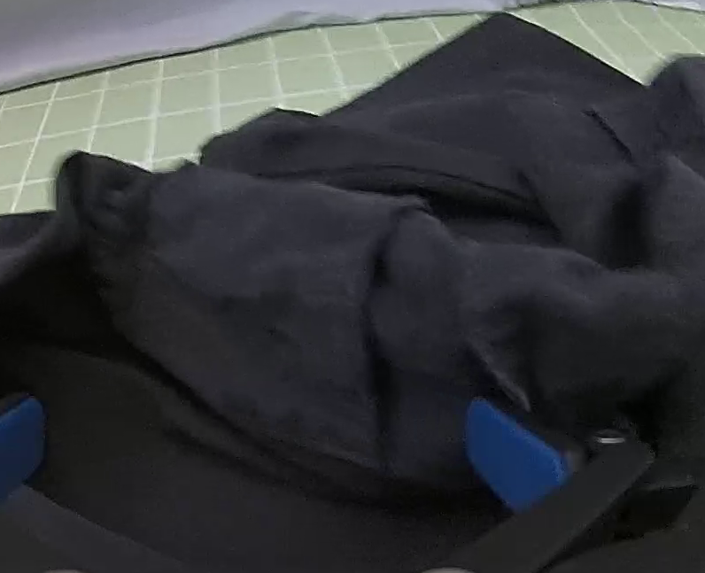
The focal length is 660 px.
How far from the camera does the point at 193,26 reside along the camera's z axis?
1.351 feet

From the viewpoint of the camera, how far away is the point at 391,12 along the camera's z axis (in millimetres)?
432

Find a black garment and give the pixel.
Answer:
[425, 259]

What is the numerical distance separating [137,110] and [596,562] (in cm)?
37.1

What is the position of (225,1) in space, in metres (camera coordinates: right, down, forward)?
(-0.085, -0.197, 0.413)

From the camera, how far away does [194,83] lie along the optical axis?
384mm

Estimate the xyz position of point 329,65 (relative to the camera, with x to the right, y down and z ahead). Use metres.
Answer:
(-0.012, -0.138, 0.392)

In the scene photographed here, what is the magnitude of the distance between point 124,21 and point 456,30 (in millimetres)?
231

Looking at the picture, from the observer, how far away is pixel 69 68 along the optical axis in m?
0.399

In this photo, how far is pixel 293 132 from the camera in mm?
287

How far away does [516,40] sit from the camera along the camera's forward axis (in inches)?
14.83

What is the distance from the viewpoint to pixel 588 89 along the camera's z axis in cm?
34.5

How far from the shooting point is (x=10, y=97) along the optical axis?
0.393 meters
